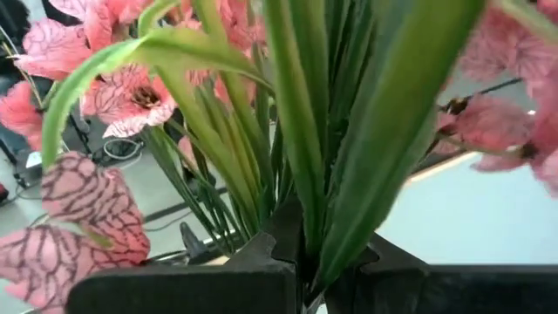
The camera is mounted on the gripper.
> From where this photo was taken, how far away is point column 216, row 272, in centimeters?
4 centimeters
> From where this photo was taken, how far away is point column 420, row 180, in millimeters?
540 millimeters
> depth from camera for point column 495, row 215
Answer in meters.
0.45 meters
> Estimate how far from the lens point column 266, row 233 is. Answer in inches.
3 inches
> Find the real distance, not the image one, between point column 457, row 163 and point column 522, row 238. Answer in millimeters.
201 millimeters
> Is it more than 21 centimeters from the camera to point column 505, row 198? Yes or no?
Yes
